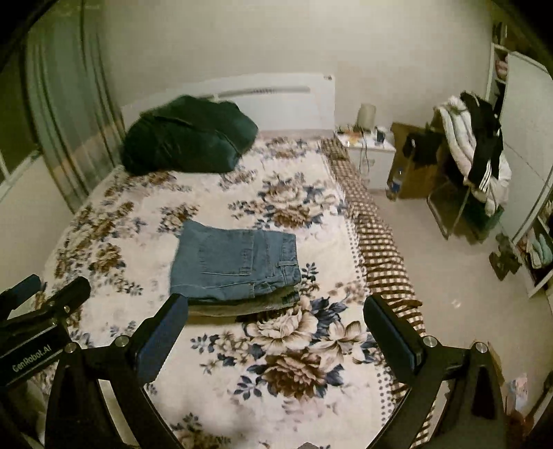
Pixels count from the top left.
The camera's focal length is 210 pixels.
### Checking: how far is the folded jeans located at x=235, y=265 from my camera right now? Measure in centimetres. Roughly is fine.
Approx. 50 cm

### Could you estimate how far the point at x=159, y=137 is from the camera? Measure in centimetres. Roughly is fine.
Approx. 102 cm

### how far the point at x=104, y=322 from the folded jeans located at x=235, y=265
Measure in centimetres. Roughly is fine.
Approx. 56 cm

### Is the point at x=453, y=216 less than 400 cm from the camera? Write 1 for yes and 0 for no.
1

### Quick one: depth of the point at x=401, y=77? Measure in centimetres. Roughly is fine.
Approx. 118 cm

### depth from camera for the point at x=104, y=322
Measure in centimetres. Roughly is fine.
Approx. 52 cm

